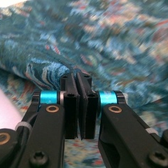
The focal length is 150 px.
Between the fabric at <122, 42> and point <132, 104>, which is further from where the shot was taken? The fabric at <122, 42>.
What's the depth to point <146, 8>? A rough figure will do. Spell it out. Eleven inches.
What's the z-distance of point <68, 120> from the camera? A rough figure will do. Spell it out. Three inches.
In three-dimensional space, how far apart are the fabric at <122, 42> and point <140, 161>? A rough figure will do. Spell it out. Seven inches.
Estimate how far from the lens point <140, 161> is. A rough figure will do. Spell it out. Two inches.
